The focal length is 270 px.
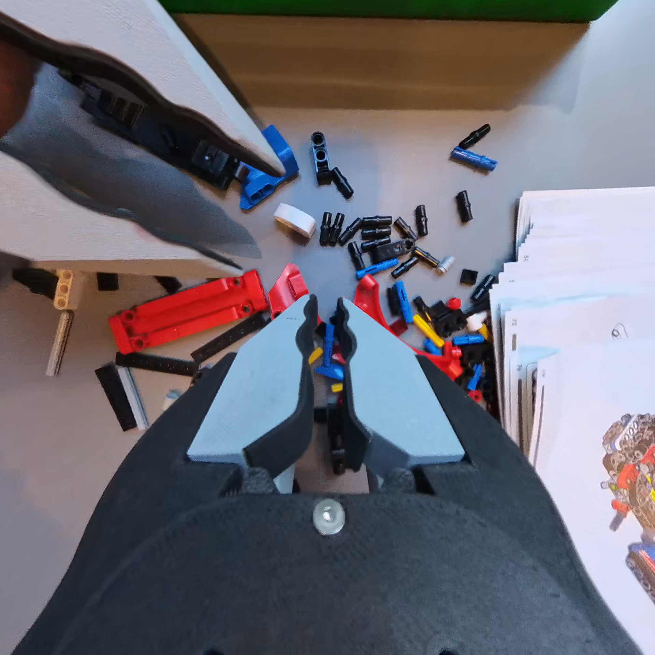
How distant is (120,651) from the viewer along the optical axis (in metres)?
0.036

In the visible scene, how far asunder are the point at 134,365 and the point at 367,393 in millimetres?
149

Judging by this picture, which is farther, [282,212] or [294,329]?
[282,212]

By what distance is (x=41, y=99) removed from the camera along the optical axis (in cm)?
15.1

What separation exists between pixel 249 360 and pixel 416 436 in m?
0.056

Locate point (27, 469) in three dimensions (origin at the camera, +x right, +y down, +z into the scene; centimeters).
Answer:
(-18.7, 8.9, 17.2)

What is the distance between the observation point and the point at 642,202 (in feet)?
0.492

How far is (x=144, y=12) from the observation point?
7.0cm

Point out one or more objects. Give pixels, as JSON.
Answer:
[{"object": "wood-grain band", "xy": [372, 60]}]

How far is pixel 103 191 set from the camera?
15.6cm

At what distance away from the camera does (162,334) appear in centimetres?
15.6

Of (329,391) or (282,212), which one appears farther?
(329,391)

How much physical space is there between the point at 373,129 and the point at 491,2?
76mm

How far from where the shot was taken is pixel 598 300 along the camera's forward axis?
0.147 meters

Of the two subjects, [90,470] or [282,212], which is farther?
[90,470]

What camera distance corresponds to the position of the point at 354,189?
15.4cm

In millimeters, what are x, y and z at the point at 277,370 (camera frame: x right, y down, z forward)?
(-16, 14, 88)

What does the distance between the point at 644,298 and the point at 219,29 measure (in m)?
0.272
